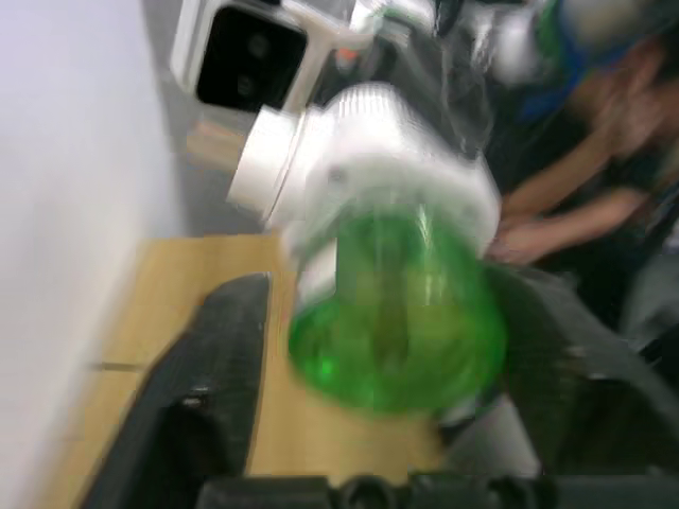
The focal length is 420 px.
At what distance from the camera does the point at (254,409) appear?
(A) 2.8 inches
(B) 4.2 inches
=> (A)
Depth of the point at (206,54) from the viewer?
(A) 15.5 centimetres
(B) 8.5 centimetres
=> (A)
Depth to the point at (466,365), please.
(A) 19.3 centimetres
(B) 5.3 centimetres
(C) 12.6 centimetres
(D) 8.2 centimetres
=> (D)
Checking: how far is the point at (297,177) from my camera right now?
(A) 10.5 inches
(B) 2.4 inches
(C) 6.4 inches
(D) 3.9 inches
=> (D)
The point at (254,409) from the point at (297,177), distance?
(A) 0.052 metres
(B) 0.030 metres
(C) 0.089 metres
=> (A)
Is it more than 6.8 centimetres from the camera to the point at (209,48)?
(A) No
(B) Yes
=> (B)
